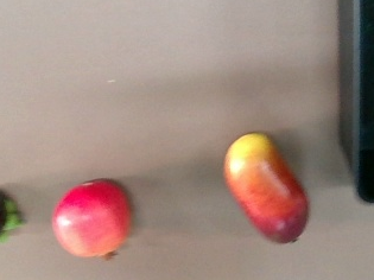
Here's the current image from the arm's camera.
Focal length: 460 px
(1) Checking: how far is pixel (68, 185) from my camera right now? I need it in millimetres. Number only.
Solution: 523
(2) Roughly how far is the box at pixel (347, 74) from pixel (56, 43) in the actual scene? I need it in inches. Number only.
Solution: 11.2
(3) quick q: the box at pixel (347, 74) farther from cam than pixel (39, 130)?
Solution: No.
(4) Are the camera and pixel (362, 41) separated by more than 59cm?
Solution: No.
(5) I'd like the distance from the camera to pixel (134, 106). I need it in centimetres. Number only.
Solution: 48.3
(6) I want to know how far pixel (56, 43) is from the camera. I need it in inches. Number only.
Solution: 18.3
